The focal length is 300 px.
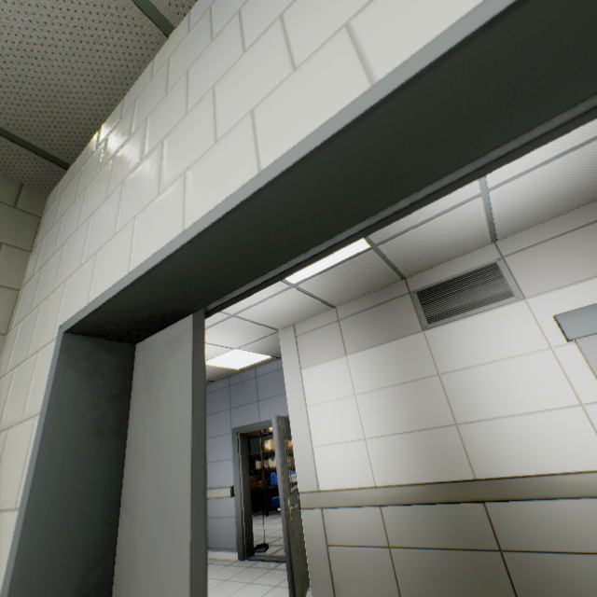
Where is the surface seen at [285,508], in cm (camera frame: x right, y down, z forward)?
(-15, 255, 362)

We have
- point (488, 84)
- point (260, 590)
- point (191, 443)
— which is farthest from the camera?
point (260, 590)

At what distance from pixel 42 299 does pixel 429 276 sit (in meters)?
3.51

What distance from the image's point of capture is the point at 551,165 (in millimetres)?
2311

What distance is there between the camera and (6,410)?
3.77 ft

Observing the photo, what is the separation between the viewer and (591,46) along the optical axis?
0.43 meters

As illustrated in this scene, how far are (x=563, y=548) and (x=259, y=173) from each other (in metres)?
3.55

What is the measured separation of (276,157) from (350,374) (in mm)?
3507

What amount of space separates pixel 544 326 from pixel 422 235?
1.41 meters

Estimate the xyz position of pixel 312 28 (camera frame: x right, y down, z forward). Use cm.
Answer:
(3, -58, 64)

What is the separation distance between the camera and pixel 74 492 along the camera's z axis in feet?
2.81

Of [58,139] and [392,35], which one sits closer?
[392,35]

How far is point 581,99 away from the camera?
1.64 ft

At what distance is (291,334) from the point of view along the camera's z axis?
14.7 ft

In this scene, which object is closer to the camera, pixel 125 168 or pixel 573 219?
pixel 125 168

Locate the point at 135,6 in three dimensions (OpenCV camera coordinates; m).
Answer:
(-0.64, -1.16, 1.18)

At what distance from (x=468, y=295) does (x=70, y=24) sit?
3.59 m

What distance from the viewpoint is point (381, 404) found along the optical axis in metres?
3.46

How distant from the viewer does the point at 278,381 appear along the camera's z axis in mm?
5980

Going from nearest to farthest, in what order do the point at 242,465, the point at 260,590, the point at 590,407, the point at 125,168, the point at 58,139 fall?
1. the point at 125,168
2. the point at 58,139
3. the point at 590,407
4. the point at 260,590
5. the point at 242,465

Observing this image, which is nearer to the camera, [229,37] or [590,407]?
[229,37]

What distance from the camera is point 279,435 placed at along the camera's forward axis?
13.1ft

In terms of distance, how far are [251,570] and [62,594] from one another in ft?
17.6
